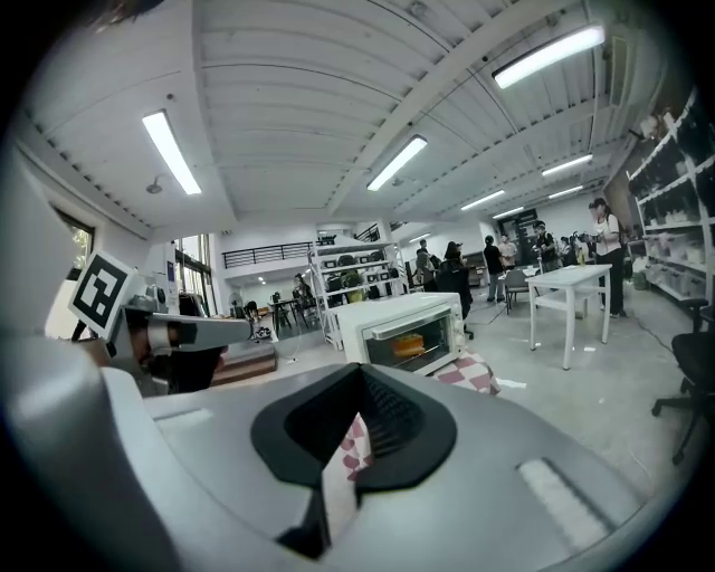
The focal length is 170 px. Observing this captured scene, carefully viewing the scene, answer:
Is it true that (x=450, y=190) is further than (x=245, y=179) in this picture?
Yes

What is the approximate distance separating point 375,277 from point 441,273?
1.62 m

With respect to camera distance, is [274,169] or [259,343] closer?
[274,169]

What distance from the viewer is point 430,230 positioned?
471.9 centimetres

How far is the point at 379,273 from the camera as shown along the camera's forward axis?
3509 mm

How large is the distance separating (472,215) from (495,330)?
3.84 metres

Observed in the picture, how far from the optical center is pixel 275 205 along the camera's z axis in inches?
111.55

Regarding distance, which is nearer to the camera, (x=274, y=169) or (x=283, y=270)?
(x=274, y=169)

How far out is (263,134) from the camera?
1331 mm

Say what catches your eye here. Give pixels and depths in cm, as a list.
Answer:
- handle (411,322): 45.3 cm

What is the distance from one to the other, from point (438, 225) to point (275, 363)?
5490mm

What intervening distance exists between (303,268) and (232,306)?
252.2 centimetres

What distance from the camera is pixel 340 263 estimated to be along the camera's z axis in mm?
3161

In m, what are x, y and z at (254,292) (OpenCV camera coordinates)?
(-3.337, 0.408, 4.703)

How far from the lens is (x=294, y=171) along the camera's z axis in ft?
6.94

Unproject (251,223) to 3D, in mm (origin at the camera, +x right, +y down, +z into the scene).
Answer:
(-2117, -1065, 2830)

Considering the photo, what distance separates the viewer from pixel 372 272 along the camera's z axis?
347.4cm

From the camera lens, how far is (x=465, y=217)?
4494mm
